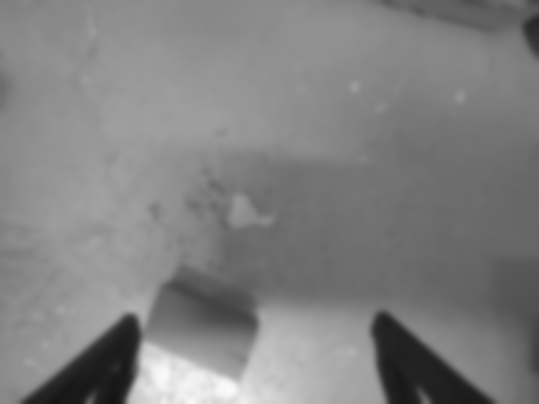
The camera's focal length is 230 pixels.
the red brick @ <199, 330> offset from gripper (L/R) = 2.9 centimeters to the left
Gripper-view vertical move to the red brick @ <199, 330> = down
